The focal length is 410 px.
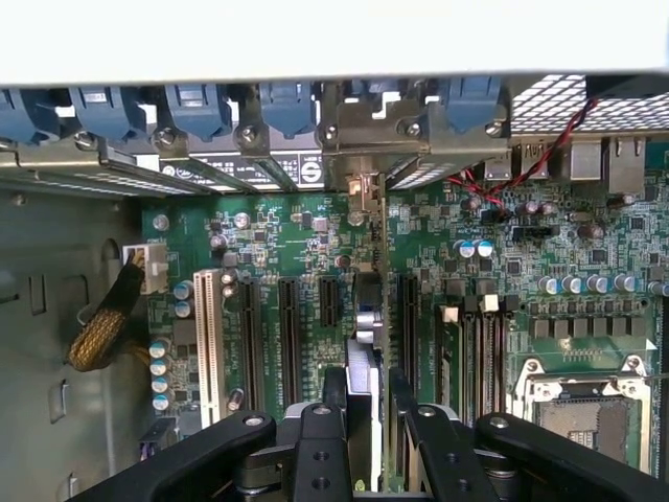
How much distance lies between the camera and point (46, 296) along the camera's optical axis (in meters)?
0.151

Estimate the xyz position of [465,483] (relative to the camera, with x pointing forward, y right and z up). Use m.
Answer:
(0.072, 0.023, -0.041)

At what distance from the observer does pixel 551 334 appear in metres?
0.217

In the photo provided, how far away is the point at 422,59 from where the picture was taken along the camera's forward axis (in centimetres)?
6.0

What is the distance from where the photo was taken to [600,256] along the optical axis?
21.5 cm

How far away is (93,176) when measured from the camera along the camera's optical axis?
0.395 ft

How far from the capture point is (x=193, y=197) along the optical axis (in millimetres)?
211

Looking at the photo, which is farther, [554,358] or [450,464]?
[554,358]

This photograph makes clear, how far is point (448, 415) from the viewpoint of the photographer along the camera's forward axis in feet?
0.359

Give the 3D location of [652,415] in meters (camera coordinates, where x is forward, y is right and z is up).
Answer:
(0.223, 0.175, -0.088)

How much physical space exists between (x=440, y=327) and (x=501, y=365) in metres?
0.038

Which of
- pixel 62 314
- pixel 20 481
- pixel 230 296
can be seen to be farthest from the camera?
pixel 230 296

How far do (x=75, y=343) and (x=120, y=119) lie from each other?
0.095m

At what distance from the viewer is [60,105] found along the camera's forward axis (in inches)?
3.78

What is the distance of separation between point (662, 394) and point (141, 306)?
283mm

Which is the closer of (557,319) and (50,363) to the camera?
(50,363)

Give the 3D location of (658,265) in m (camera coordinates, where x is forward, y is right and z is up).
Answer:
(0.217, 0.173, -0.005)

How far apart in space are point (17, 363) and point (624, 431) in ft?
0.933

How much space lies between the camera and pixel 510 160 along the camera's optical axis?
19.5 cm

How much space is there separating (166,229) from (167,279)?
2.6 centimetres

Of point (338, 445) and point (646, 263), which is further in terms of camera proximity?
point (646, 263)

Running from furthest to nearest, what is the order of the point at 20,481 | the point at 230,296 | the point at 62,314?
the point at 230,296 → the point at 62,314 → the point at 20,481

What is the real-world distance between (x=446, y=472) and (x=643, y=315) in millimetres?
204
